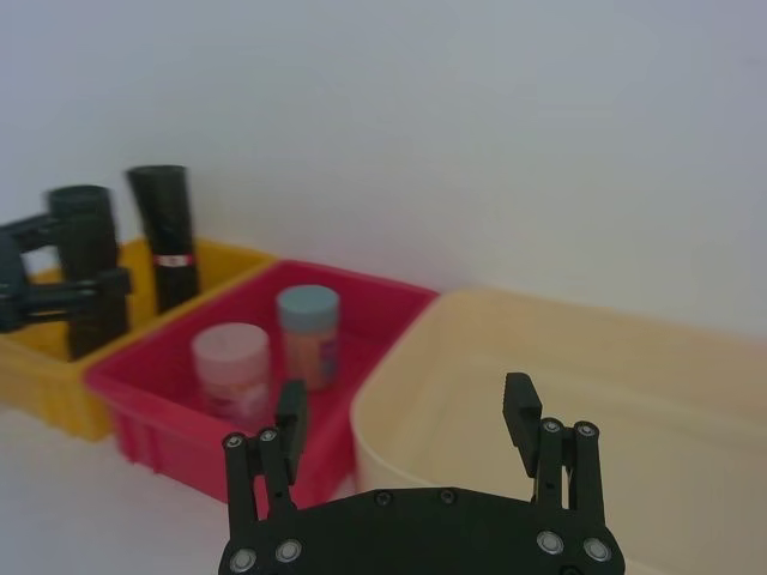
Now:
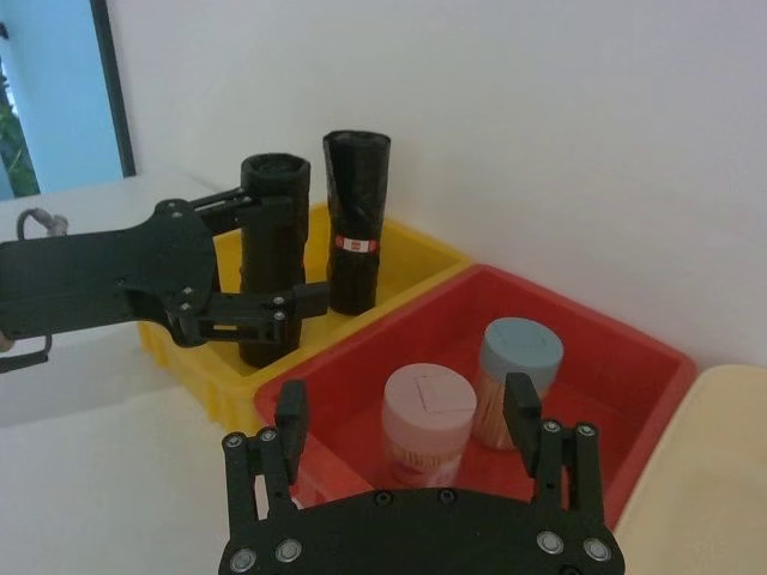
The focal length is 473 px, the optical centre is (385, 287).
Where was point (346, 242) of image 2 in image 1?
[164, 259]
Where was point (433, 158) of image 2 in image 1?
[229, 182]
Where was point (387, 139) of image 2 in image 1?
[184, 168]
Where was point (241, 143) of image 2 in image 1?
hidden
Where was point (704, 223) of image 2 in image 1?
[420, 196]
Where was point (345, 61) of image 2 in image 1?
[141, 112]
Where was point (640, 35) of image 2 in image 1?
[347, 74]
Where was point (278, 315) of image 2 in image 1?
[87, 292]
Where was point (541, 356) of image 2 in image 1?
[319, 304]
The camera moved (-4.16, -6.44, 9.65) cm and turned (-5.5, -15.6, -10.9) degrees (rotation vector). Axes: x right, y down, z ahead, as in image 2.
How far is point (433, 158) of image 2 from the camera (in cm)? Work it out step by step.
Match in image 1: (229, 182)
Lens distortion: small
Without the rotation = (229, 182) rotated by (5.5, 15.6, 10.9) degrees = (386, 124)
Disparity in x = 386 − 433 = -47 px
Pixels from centre = 386 − 385 = 1 px
Depth = (focal length × move right − pixels from centre × move ahead) / disparity = (473 × (-4.16) − 1 × 9.65) / (-47) = (-1967.68 − 9.65) / (-47) = -1977.33 / (-47) = 42.1 cm
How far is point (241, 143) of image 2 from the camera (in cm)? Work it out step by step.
Match in image 1: hidden, so can't triangulate
Estimated depth ≈ 58.9 cm
